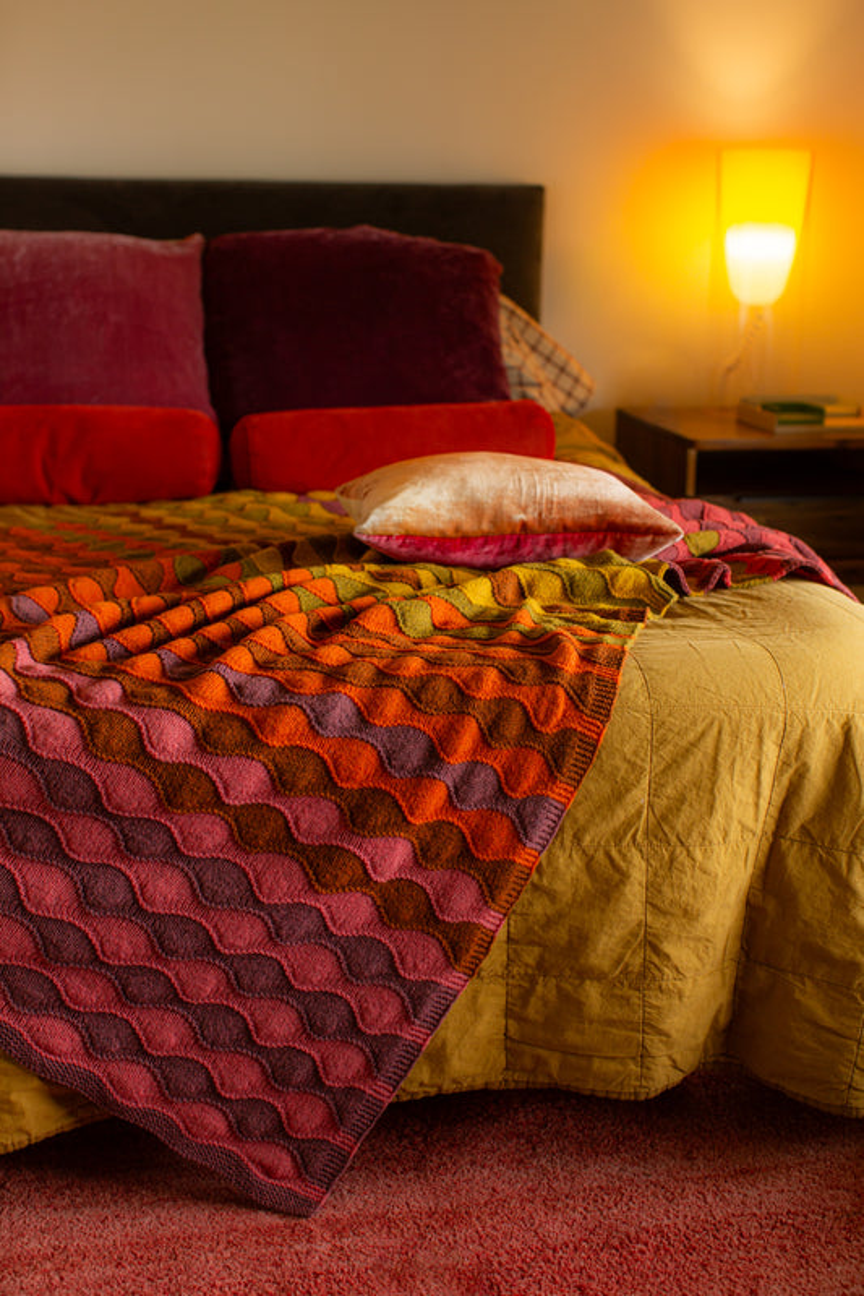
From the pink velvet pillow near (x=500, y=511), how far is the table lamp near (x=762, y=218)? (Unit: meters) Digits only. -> 1.457
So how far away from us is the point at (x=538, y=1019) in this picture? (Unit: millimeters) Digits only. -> 2099
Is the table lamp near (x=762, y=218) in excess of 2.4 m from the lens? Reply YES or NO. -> YES
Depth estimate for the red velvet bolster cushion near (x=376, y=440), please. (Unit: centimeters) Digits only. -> 284.3
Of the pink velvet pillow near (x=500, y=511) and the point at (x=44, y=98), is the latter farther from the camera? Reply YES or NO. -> YES
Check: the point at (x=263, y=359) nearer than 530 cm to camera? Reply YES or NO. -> YES
